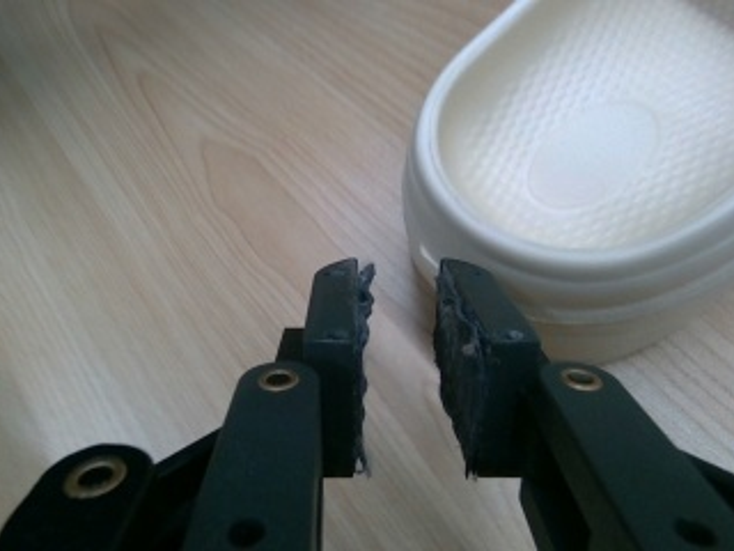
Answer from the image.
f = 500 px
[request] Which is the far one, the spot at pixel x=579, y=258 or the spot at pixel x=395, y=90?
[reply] the spot at pixel x=395, y=90
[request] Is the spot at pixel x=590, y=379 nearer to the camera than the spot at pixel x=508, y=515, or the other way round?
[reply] the spot at pixel x=590, y=379
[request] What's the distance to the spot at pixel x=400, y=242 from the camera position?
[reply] 0.163 m
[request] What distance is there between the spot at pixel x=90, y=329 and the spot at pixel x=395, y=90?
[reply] 0.141 m
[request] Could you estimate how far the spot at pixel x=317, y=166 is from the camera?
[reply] 0.182 m
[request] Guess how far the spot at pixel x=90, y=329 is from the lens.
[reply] 0.165 m
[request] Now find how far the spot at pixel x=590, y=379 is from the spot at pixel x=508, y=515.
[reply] 0.066 m
